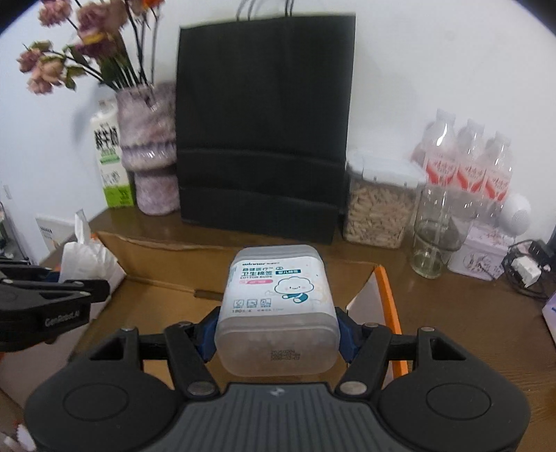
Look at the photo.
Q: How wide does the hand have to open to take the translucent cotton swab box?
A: 53mm
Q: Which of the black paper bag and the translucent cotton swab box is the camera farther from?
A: The black paper bag
